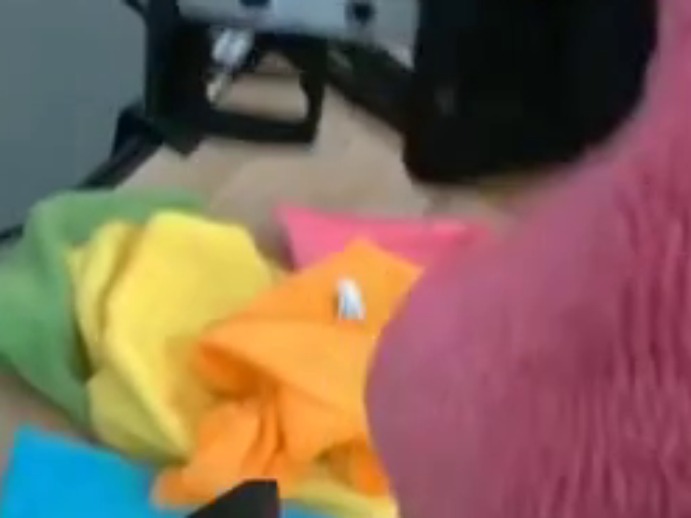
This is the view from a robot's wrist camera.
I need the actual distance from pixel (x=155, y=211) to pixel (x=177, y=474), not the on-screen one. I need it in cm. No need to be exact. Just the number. 21
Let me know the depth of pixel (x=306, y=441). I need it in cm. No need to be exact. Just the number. 53
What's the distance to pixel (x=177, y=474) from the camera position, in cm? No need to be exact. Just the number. 52
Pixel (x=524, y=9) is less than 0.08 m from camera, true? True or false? false
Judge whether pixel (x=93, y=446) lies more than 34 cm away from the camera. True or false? true
